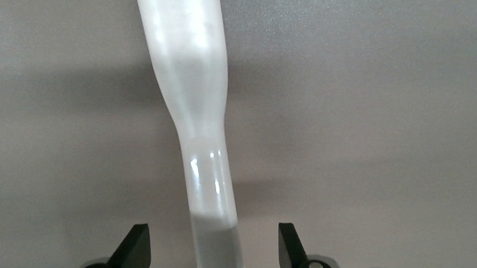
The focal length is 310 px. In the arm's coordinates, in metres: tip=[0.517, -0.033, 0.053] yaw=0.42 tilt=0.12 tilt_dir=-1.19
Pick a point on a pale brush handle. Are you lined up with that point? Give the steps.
Pale brush handle: pixel (208, 203)
Going straight down, the gripper lands at: (213, 236)
Gap right in the image: about -0.002 m
Gap up in the image: about 0.022 m
Image right, in the arm's axes = (cos(yaw), sin(yaw)) = (cos(0.42), sin(0.42)) = (0.913, 0.408)
Image up, in the arm's axes = (-sin(yaw), cos(yaw)) = (-0.408, 0.913)
Move = gap right * image right + gap up * image up = -0.002 * (0.913, 0.408) + 0.022 * (-0.408, 0.913) = (-0.011, 0.019) m
Goal = tip + move = (0.517, -0.033) + (-0.011, 0.019) = (0.506, -0.014) m
Distance to move = sqrt((-0.011)^2 + 0.019^2) = 0.022 m
Lined up (within 0.02 m)? 0.022 >= 0.02, so no
